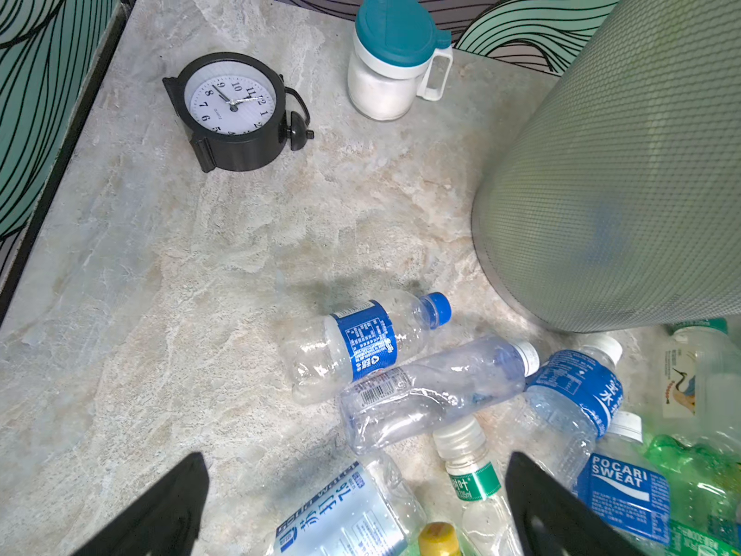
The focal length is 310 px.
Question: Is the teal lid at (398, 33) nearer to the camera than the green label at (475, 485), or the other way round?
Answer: the green label

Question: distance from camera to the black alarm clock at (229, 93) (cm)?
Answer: 31.8 centimeters

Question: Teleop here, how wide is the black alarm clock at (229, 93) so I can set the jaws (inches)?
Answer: 4.2 inches

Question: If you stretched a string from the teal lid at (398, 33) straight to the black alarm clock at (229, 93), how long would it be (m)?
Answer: 0.179 meters

